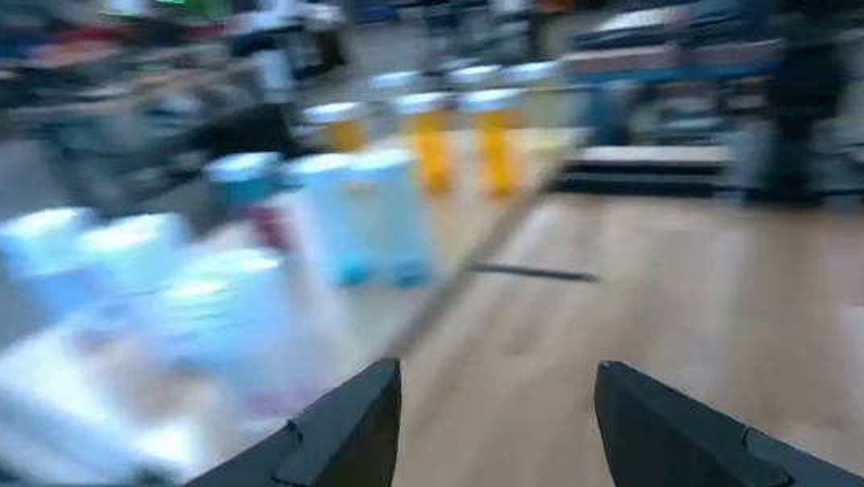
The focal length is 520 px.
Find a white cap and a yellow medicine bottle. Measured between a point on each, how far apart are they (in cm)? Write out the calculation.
White cap: pixel (416, 104), depth: about 32.4 cm
Yellow medicine bottle: pixel (487, 105), depth: about 30.4 cm
Offset in the image plane: about 4.4 cm
Depth offset = 32.4 - 30.4 = 2.0 cm
Total distance = sqrt(offset in the image plane^2 + depth offset^2) = sqrt(4.4^2 + 2.0^2) = 4.8 cm
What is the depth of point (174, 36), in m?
3.596
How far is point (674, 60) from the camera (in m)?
1.489
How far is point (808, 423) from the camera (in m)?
0.325
